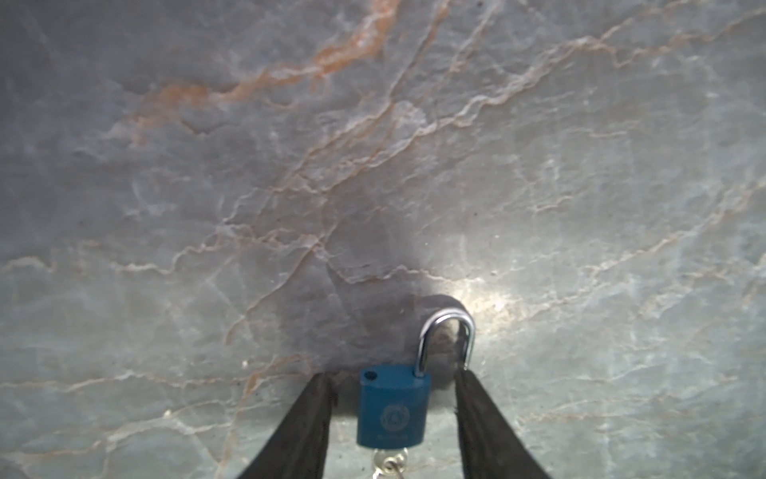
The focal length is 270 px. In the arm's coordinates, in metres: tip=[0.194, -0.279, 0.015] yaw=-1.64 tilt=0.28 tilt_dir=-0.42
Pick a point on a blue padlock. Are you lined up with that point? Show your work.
Blue padlock: at (391, 410)
Where the gripper would land: (386, 391)
Gap right in the picture ≈ 0.002 m
Gap up in the picture ≈ -0.006 m
Picture right, in the arm's axes = (cos(yaw), sin(yaw)) = (cos(-1.64), sin(-1.64)) = (-0.069, -0.998)
Picture up, in the arm's axes = (-sin(yaw), cos(yaw)) = (0.998, -0.069)
Move = gap right × picture right + gap up × picture up = 0.002 × (-0.069, -0.998) + (-0.006) × (0.998, -0.069) = (-0.006, -0.002) m
New position = tip + move = (0.194, -0.279) + (-0.006, -0.002) = (0.188, -0.281) m
Distance to move = √((-0.006)² + (-0.002)²) = 0.006 m
Lined up (within 0.02 m)? 0.006 < 0.02, so yes
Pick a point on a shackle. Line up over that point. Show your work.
Shackle: at (448, 328)
Where the gripper would land: (386, 391)
Gap right in the picture ≈ 0.024 m
Gap up in the picture ≈ 0.018 m
Picture right, in the arm's axes = (cos(yaw), sin(yaw)) = (cos(-1.64), sin(-1.64)) = (-0.069, -0.998)
Picture up, in the arm's axes = (-sin(yaw), cos(yaw)) = (0.998, -0.069)
Move = gap right × picture right + gap up × picture up = 0.024 × (-0.069, -0.998) + 0.018 × (0.998, -0.069) = (0.016, -0.025) m
New position = tip + move = (0.194, -0.279) + (0.016, -0.025) = (0.210, -0.304) m
Distance to move = √(0.016² + (-0.025)²) = 0.030 m
Already lined up (within 0.02 m)? 0.030 ≥ 0.02, so no
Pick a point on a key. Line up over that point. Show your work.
Key: at (387, 462)
Where the gripper would land: (386, 391)
Gap right in the picture ≈ 0.002 m
Gap up in the picture ≈ -0.038 m
Picture right, in the arm's axes = (cos(yaw), sin(yaw)) = (cos(-1.64), sin(-1.64)) = (-0.069, -0.998)
Picture up, in the arm's axes = (-sin(yaw), cos(yaw)) = (0.998, -0.069)
Move = gap right × picture right + gap up × picture up = 0.002 × (-0.069, -0.998) + (-0.038) × (0.998, -0.069) = (-0.038, 0.001) m
New position = tip + move = (0.194, -0.279) + (-0.038, 0.001) = (0.156, -0.278) m
Distance to move = √((-0.038)² + 0.001²) = 0.038 m
Already lined up (within 0.02 m)? 0.038 ≥ 0.02, so no
